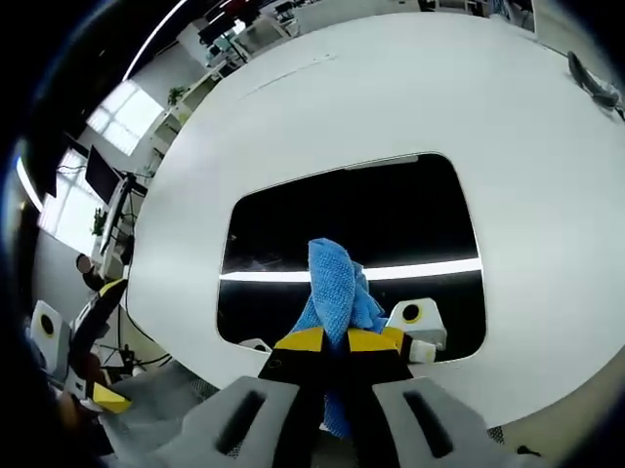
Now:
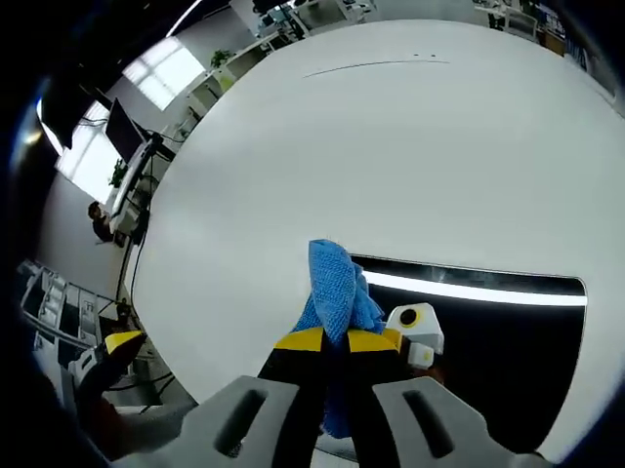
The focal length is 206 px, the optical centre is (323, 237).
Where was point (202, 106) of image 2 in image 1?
[165, 144]
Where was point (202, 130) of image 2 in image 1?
[169, 160]
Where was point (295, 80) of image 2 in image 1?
[230, 105]
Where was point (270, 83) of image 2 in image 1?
[214, 111]
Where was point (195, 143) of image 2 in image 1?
[165, 174]
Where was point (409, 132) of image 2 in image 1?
[291, 116]
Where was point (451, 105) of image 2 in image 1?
[326, 87]
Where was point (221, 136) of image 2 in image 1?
[181, 161]
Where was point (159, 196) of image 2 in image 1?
[140, 221]
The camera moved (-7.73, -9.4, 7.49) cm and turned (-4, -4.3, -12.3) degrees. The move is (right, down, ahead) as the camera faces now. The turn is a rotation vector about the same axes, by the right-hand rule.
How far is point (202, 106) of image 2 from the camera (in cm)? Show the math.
In image 1: (165, 144)
Lens distortion: too large to triangulate
Estimated depth ≈ 333.5 cm
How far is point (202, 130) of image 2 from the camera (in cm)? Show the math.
In image 1: (169, 160)
Lens distortion: too large to triangulate
Estimated depth ≈ 48.4 cm
